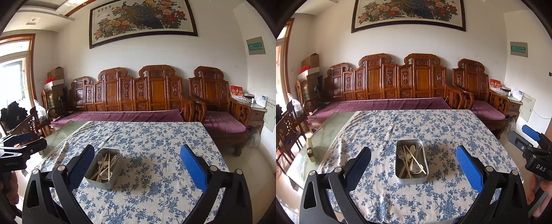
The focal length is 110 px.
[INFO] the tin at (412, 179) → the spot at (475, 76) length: 171.6 centimeters
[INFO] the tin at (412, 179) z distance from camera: 32.4 centimeters
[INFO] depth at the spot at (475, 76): 141.3 centimeters
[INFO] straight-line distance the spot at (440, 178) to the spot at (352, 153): 44.2 centimeters
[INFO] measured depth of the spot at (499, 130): 114.6 centimeters
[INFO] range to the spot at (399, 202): 28.2 centimeters
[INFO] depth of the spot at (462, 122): 73.3 centimeters
